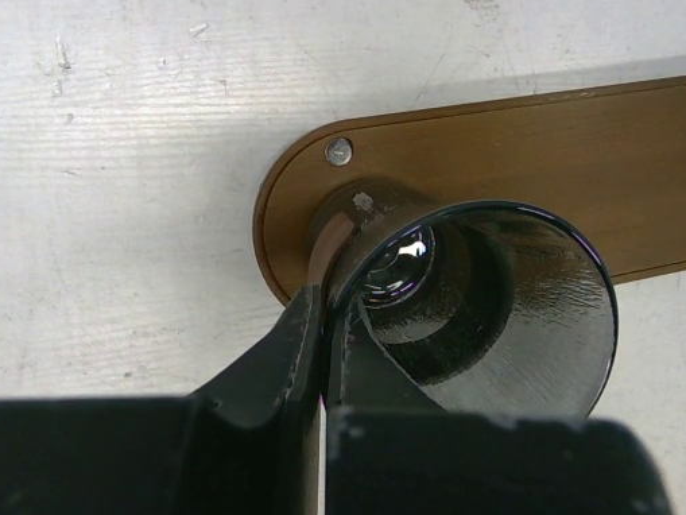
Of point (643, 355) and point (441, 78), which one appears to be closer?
point (441, 78)

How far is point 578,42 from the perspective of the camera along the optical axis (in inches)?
10.57

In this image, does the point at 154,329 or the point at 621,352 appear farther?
the point at 621,352

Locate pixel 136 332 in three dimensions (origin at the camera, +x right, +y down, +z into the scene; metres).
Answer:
(-0.100, 0.036, 0.257)

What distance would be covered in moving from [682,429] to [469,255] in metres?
0.244

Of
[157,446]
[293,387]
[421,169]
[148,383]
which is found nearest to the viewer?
[157,446]

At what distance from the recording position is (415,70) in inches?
10.08

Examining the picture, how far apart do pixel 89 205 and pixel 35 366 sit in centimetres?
8.2

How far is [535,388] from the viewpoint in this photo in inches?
6.24

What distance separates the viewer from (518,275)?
0.172 m

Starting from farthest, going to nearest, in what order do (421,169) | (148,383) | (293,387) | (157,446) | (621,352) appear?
(621,352) → (148,383) → (421,169) → (293,387) → (157,446)

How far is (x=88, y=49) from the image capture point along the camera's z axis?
227mm

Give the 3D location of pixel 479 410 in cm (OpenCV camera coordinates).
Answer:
(4.2, 4.7, 16.4)

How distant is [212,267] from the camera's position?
0.845 feet

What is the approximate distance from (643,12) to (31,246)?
32.6 cm

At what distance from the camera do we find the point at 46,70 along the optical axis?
8.90 inches

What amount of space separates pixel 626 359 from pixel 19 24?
1.177 ft

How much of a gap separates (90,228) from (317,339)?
0.177 m

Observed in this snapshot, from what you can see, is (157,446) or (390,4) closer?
(157,446)

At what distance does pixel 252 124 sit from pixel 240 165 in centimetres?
2.0

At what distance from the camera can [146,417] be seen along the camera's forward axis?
0.033 metres

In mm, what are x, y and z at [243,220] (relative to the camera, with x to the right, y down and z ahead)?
(-48, -18, 256)

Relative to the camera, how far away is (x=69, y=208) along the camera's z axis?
0.787ft
